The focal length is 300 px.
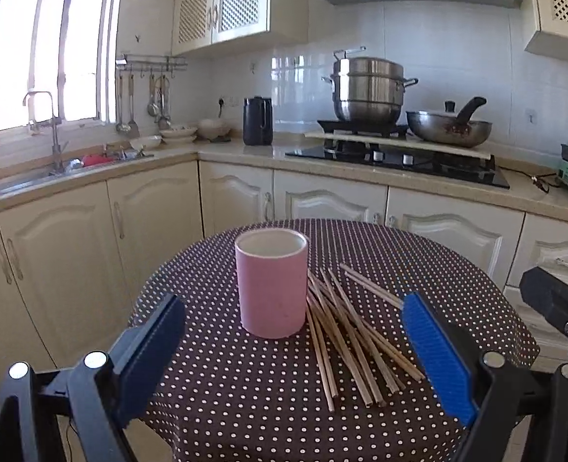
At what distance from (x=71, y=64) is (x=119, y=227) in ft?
3.39

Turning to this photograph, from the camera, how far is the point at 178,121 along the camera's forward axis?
5.855 feet

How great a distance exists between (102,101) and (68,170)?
1.932ft

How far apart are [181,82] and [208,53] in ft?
0.89

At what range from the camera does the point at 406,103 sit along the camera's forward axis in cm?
123.5

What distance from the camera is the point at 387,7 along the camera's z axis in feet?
3.62

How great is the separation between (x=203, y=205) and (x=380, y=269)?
1.01m

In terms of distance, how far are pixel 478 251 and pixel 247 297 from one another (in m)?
0.71

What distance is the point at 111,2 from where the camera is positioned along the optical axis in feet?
3.83

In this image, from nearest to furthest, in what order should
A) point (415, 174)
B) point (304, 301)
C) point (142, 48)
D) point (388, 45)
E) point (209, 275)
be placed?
point (304, 301) → point (209, 275) → point (415, 174) → point (388, 45) → point (142, 48)

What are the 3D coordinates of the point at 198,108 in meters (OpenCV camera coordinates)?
(-0.577, -0.815, 1.865)

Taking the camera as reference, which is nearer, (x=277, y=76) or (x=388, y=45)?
(x=388, y=45)

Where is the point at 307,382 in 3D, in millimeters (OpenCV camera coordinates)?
(24, 160, 292)

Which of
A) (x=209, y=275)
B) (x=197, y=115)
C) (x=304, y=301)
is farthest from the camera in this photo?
(x=197, y=115)

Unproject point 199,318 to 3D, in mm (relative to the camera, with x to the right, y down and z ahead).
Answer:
(-116, 120, 395)

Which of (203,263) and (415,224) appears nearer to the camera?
(203,263)

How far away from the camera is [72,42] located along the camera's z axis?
111.9 cm

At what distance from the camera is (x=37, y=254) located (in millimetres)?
790

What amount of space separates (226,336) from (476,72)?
138.2cm

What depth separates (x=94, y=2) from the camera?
3.657 ft

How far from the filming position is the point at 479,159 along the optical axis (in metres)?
0.86

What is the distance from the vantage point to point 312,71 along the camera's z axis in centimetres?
143.9
